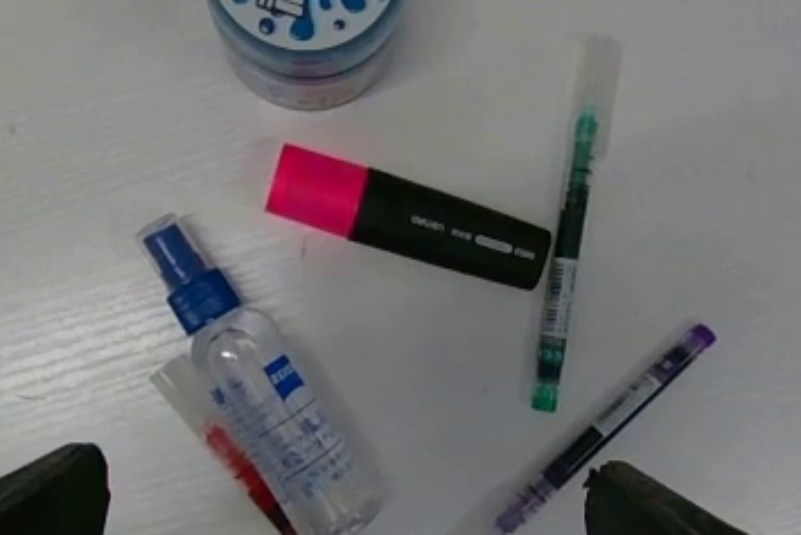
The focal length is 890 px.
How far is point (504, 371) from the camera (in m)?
0.342
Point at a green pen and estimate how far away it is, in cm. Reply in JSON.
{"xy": [594, 100], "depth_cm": 33.6}
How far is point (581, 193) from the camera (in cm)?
33.2
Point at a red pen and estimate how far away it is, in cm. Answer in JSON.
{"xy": [179, 382], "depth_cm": 32.9}
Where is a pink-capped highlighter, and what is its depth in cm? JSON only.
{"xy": [355, 202], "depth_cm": 31.7}
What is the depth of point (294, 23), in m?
0.259
